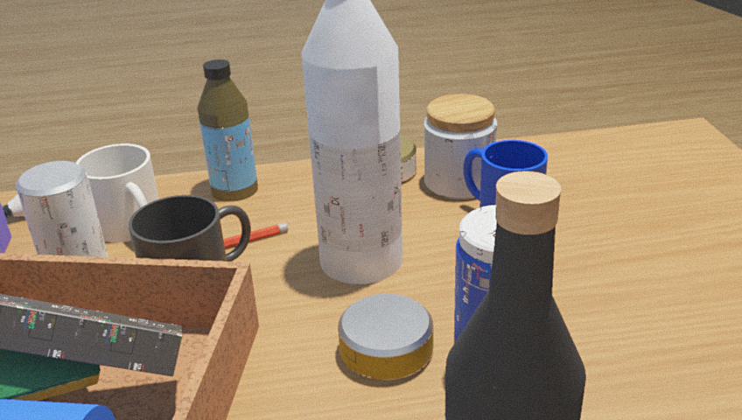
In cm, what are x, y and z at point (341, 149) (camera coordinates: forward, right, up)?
(73.8, -2.7, 5.6)

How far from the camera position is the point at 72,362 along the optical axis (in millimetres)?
648

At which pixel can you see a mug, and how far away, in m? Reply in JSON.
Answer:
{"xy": [119, 189], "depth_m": 0.868}

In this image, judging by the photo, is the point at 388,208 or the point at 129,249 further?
the point at 129,249

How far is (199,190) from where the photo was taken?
3.258 feet

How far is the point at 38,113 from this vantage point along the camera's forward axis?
3.00 meters

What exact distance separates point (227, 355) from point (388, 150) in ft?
0.79

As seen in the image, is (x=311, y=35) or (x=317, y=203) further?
(x=317, y=203)

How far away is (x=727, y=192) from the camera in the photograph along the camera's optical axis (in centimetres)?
94.1

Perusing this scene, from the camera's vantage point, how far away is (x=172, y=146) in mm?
2727

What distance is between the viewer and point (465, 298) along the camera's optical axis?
2.116 ft

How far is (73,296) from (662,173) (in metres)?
0.69

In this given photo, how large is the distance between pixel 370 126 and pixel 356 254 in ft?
0.46

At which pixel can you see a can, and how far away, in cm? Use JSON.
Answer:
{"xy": [60, 210], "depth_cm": 77.2}

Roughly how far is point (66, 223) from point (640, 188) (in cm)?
64.0

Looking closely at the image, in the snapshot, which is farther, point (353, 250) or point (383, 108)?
point (353, 250)

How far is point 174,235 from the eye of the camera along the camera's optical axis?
82.0 centimetres

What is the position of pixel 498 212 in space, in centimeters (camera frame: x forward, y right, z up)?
(38.3, 6.1, -0.1)

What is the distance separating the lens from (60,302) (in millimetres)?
769
